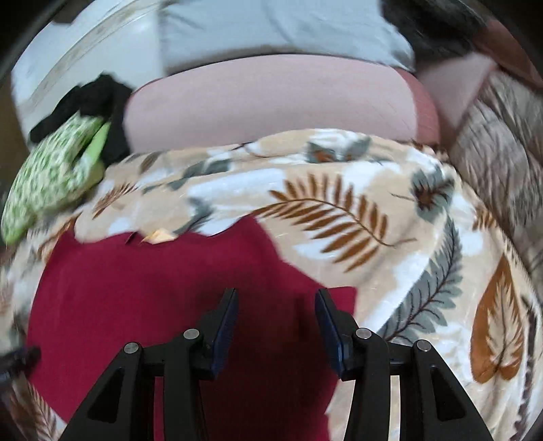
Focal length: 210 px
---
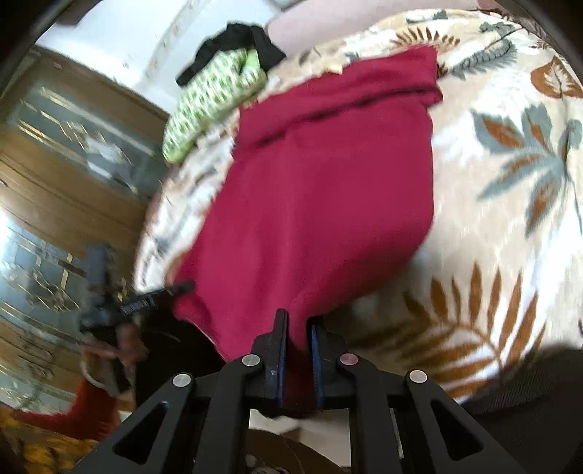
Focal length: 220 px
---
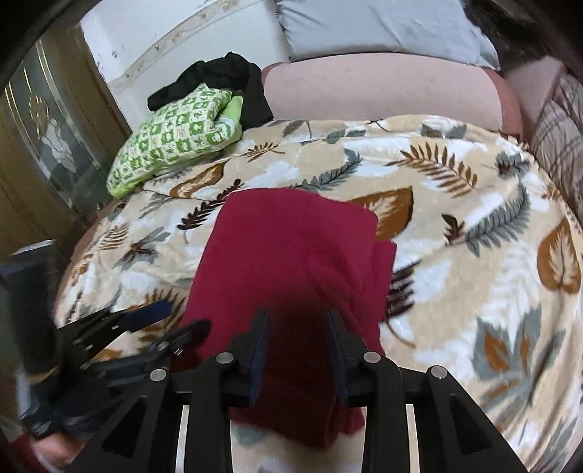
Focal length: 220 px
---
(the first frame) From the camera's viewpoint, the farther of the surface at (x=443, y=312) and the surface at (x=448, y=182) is the surface at (x=448, y=182).
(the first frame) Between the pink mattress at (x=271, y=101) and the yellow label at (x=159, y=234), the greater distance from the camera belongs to the pink mattress.
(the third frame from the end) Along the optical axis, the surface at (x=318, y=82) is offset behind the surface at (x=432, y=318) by 6 inches.
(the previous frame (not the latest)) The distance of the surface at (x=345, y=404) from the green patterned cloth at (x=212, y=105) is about 30 inches.
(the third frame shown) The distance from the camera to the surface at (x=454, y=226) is 9 inches.
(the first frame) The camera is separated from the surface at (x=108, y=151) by 13 inches.
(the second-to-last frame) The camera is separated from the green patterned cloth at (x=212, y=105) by 22 inches.
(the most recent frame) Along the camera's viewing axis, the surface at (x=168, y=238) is 15 inches out.
